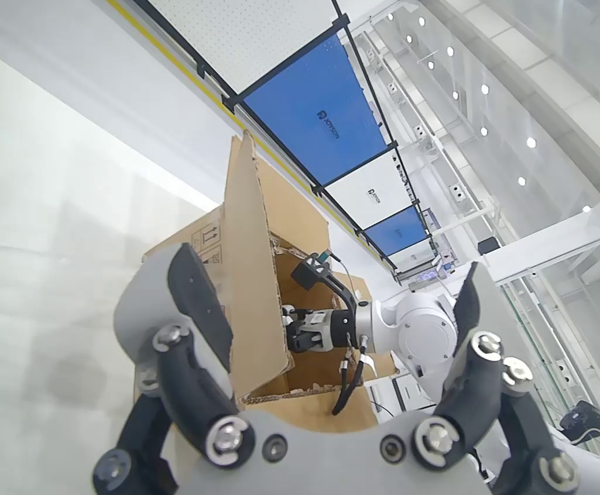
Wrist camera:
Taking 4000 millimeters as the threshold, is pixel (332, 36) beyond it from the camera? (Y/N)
N

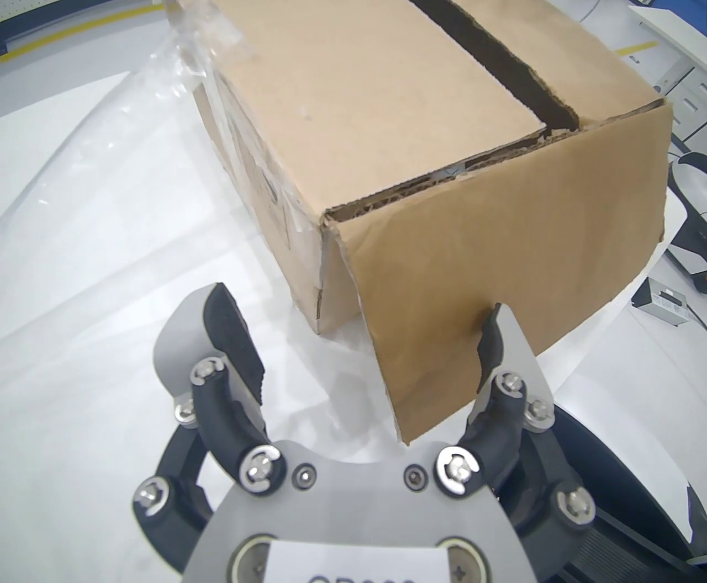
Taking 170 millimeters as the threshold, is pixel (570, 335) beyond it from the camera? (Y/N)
Y

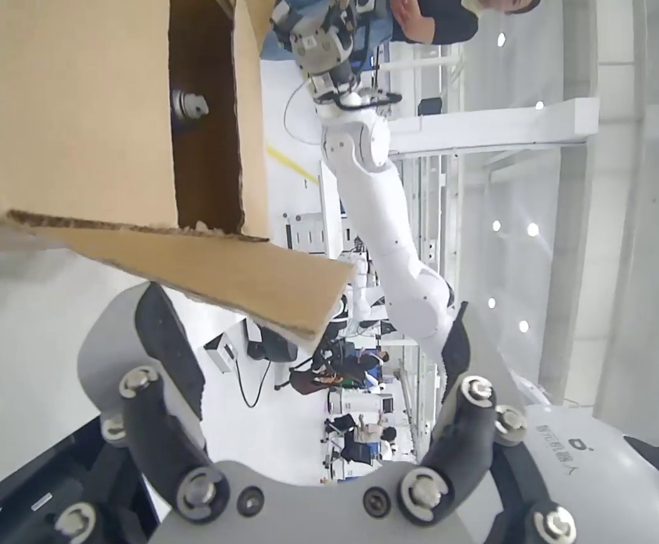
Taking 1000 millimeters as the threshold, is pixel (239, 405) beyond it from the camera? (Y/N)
Y

